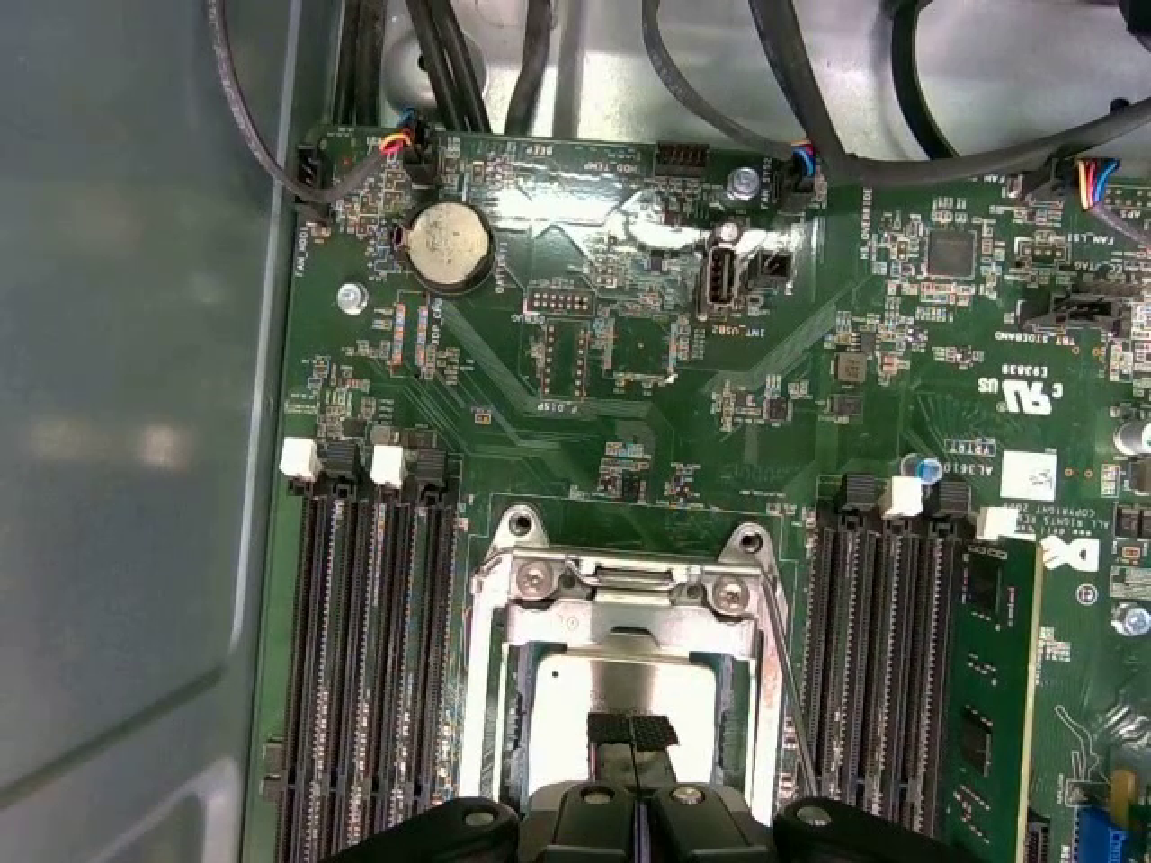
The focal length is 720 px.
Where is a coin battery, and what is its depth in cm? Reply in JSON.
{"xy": [446, 243], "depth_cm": 17.1}
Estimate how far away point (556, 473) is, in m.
0.175
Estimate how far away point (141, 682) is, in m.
0.133
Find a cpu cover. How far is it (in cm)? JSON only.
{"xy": [621, 622], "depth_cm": 16.7}
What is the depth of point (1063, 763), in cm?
17.0
